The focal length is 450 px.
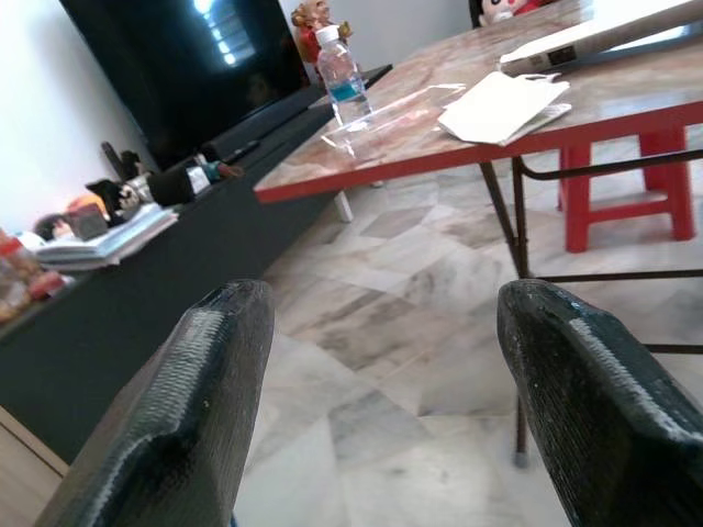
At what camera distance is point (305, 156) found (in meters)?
0.640

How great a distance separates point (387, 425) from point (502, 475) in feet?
0.933

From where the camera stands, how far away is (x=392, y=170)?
49.5cm

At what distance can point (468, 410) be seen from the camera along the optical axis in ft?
3.377

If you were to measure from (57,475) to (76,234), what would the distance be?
54.3cm

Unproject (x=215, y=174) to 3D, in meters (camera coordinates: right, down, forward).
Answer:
(-0.414, -0.275, 1.331)

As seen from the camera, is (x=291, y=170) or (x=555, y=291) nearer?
(x=555, y=291)

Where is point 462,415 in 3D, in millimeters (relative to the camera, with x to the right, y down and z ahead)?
(251, 345, 1022)

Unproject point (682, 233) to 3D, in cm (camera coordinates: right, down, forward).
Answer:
(92.9, -9.3, 124.5)

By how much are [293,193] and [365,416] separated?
2.356 feet

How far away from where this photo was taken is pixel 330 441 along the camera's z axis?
107.7 cm

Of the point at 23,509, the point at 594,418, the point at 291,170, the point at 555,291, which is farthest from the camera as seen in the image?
the point at 23,509

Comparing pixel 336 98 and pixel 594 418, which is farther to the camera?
pixel 336 98

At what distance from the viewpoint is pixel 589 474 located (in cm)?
6.6

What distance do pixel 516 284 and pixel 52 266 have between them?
126.1cm

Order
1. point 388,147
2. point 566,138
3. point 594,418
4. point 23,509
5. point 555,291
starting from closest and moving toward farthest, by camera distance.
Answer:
point 594,418 → point 555,291 → point 566,138 → point 388,147 → point 23,509

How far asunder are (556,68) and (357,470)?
0.866 m

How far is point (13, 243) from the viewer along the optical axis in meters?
1.047

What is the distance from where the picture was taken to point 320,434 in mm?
1106

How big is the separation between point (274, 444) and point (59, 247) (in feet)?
2.308

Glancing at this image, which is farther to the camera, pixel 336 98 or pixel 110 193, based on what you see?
pixel 110 193

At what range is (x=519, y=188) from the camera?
3.030ft

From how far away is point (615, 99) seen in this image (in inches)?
16.03
